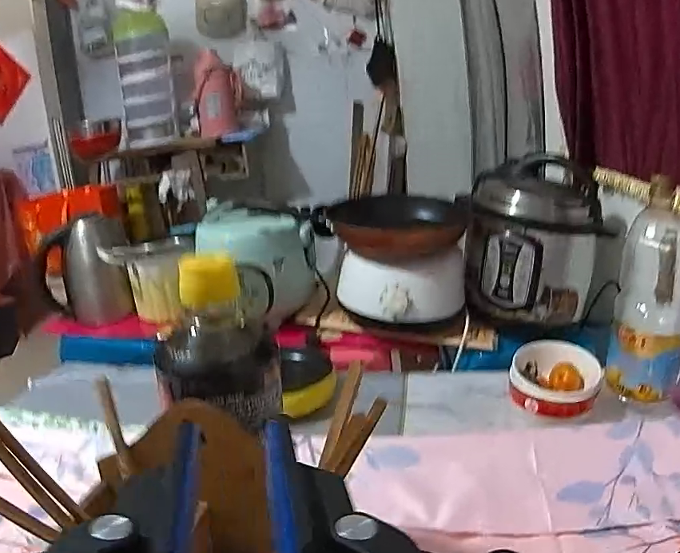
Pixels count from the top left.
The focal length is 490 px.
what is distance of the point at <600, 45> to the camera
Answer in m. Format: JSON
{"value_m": 0.736}

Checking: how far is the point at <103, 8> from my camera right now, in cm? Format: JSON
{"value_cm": 201.5}

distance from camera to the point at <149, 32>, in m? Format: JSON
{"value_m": 1.769}

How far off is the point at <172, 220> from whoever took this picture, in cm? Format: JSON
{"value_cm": 199.4}

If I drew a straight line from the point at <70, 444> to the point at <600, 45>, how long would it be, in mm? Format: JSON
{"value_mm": 1038}

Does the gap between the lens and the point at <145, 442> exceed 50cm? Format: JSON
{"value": false}

